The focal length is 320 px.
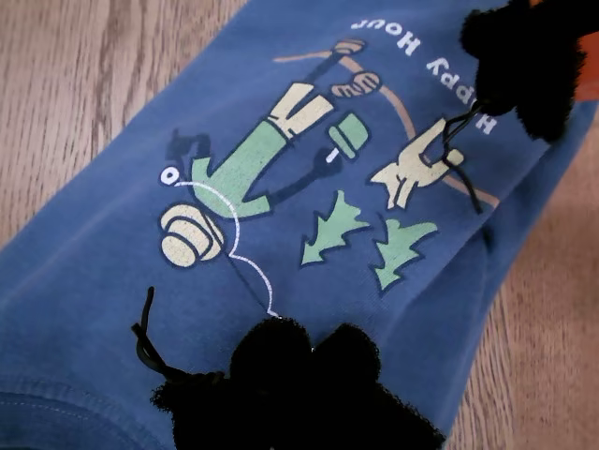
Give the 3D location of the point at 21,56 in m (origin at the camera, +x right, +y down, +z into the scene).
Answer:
(-0.134, -0.079, 0.153)

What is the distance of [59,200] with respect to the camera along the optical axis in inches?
5.58

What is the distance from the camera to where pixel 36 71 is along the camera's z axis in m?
0.153

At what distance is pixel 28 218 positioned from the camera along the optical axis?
0.141 metres

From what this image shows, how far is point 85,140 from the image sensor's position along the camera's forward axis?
0.500 feet

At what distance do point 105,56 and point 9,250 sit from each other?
0.101 meters

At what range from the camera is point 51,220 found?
0.139m

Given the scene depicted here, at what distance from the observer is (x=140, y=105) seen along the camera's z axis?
16.0 cm

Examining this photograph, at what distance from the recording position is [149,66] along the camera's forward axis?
0.539 feet

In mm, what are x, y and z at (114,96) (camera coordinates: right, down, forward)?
(-91, -62, 159)

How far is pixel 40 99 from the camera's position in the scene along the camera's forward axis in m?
0.151

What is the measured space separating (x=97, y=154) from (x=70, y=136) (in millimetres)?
15

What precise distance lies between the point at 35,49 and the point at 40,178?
0.215 feet

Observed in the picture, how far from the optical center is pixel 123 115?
0.158 metres

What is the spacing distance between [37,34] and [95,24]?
1.07 inches

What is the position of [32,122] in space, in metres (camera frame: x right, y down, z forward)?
(-0.124, -0.046, 0.149)

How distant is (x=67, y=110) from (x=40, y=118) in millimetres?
12

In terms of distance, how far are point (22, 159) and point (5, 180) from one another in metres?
0.012
